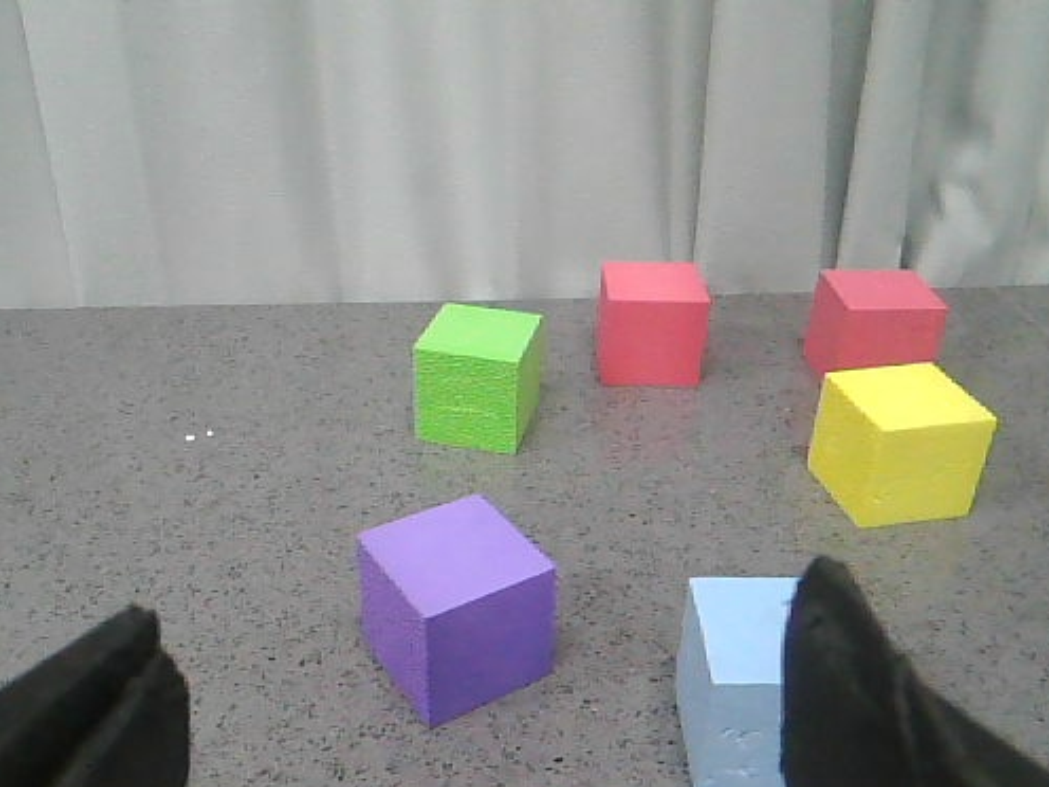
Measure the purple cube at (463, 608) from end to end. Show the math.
Real size ≈ 8.2 cm
Edge pixels: (420, 513), (502, 694)
Apparent size = √((502 - 420)² + (694 - 513)²) = 199 px
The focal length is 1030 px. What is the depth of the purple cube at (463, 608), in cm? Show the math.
Distance = focal length · real size / apparent size = 1030 · 8.2 / 199 = 42.4 cm
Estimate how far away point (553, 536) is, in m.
0.523
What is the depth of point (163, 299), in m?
0.739
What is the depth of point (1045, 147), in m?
0.756
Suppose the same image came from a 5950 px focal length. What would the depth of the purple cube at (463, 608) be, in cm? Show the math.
Distance = focal length · real size / apparent size = 5950 · 8.2 / 199 = 245.2 cm
